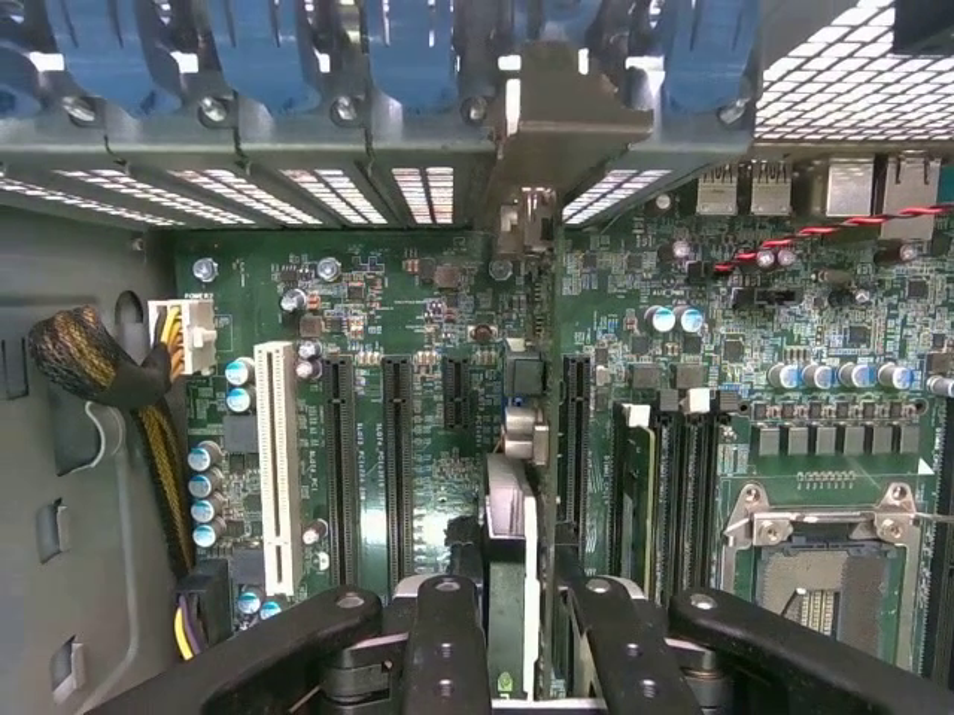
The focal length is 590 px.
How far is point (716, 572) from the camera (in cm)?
21.8
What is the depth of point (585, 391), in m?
0.202
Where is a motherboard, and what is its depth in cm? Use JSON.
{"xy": [750, 408], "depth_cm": 21.1}
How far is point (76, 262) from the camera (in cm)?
15.7
